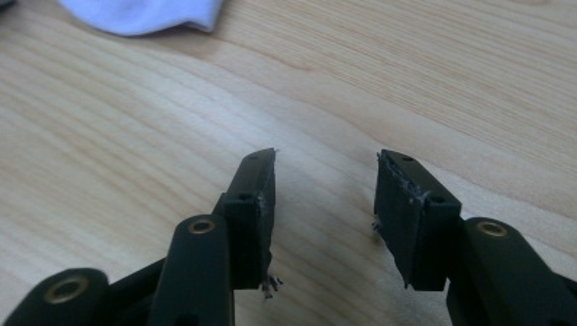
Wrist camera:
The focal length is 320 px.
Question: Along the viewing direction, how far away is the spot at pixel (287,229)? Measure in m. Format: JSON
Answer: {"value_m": 0.110}

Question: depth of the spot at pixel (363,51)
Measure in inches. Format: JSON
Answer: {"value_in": 5.6}

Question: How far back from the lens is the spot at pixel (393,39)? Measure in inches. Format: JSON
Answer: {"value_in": 5.7}

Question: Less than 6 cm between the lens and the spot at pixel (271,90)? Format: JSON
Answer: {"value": false}

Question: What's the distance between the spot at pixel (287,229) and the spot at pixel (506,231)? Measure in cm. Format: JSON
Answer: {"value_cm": 6.5}

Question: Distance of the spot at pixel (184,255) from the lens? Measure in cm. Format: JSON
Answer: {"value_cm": 6.1}

